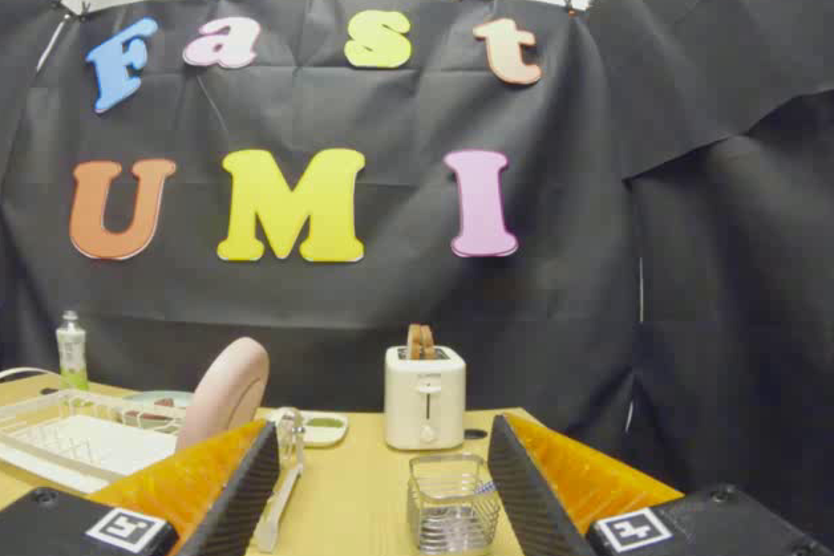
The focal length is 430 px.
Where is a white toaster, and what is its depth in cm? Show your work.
Location: (426, 398)
Edge pixels: (384, 397), (464, 397)
Span in pixels = 464 − 384 = 80 px
Real span ≈ 11.7 cm
Distance = focal length × real span / span in pixels = 430 × 11.7 / 80 = 62.9 cm
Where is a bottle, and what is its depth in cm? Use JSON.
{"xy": [72, 350], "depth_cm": 61.0}
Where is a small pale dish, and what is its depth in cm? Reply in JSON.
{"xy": [324, 426], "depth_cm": 66.5}
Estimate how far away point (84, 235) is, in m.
0.885
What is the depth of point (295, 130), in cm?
98.8
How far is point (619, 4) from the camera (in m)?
0.882
